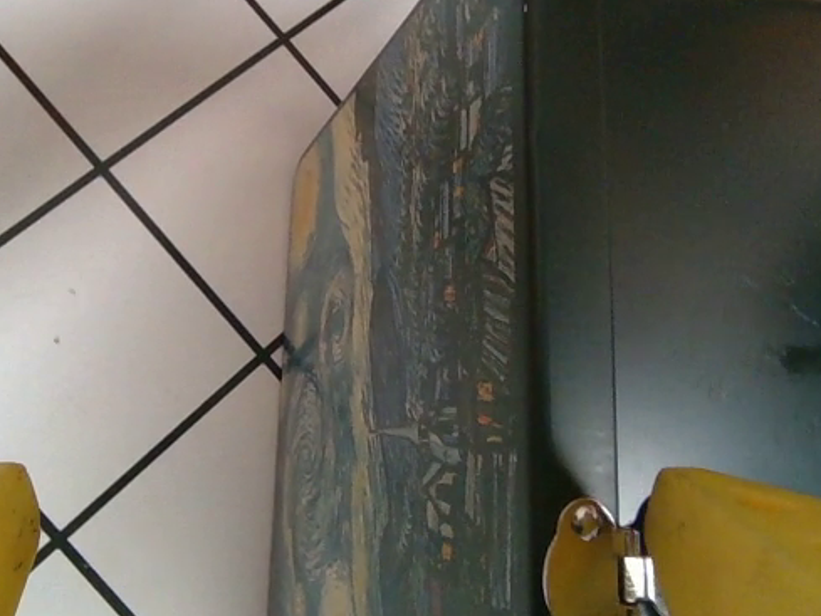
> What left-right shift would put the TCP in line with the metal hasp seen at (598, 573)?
That's 3.8 centimetres right.
